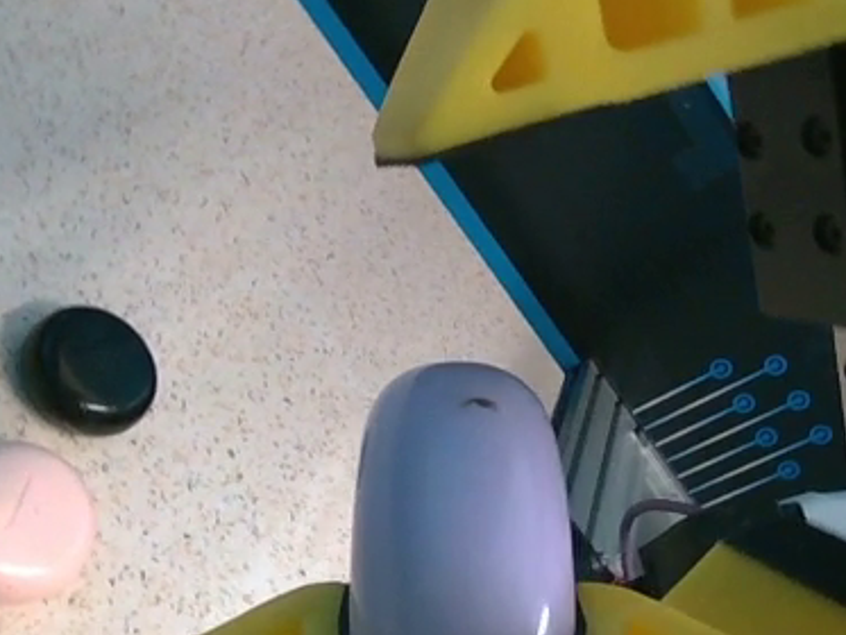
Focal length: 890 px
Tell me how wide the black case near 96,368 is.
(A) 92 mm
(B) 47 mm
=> B
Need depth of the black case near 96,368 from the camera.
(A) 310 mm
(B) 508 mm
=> A
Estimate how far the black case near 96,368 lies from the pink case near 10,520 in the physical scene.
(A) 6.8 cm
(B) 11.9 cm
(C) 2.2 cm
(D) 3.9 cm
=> A
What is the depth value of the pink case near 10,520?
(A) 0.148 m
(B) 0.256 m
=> B
